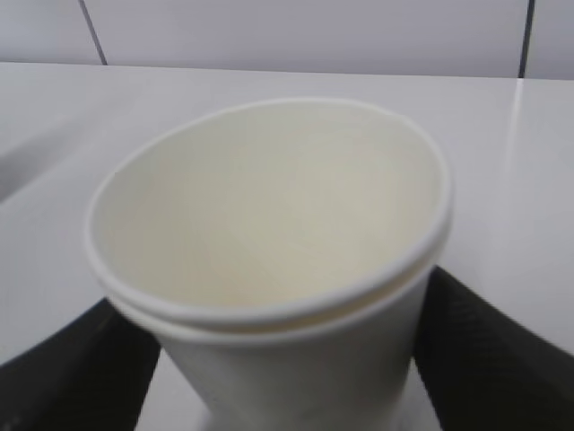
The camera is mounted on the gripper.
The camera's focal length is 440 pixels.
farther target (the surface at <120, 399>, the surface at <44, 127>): surface at <44, 127>
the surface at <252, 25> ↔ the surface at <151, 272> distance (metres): 0.33
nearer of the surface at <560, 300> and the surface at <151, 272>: surface at <151, 272>
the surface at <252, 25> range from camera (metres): 0.38
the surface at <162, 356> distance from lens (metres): 0.16
